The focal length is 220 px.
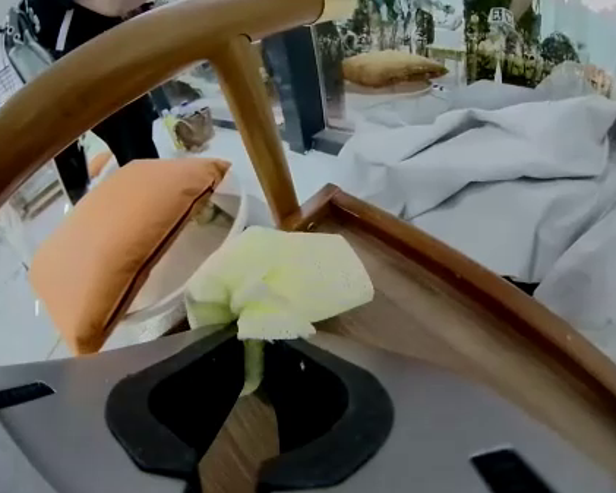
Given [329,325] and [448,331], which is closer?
[448,331]

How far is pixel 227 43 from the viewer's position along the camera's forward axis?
0.200 ft

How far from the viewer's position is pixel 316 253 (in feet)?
0.365

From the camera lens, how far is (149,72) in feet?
0.157

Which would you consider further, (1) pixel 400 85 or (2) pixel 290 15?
(1) pixel 400 85

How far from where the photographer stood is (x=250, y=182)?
681 millimetres

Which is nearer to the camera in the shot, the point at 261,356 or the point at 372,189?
the point at 261,356

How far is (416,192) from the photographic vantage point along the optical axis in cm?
36.6

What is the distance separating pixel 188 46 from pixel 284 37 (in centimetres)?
61.4

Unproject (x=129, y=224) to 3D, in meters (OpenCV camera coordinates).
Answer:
(-0.350, -0.036, 0.346)

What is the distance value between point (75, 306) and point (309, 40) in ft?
2.839

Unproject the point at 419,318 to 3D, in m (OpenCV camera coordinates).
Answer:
(0.056, 0.036, 0.110)

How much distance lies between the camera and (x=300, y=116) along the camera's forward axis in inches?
24.76

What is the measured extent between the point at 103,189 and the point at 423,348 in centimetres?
68.2

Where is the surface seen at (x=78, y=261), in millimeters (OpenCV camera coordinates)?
(-443, 45, 293)

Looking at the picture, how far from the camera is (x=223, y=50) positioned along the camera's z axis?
0.062 meters

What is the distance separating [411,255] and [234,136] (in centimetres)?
101.7

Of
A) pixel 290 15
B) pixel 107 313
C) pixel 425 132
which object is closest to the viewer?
pixel 290 15

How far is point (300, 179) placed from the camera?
0.649m

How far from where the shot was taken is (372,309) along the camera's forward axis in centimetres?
11.6

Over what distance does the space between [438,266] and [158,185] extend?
20.56 inches

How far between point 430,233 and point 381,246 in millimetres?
285

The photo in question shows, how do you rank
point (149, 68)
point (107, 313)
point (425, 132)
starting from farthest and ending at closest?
point (425, 132) > point (107, 313) > point (149, 68)
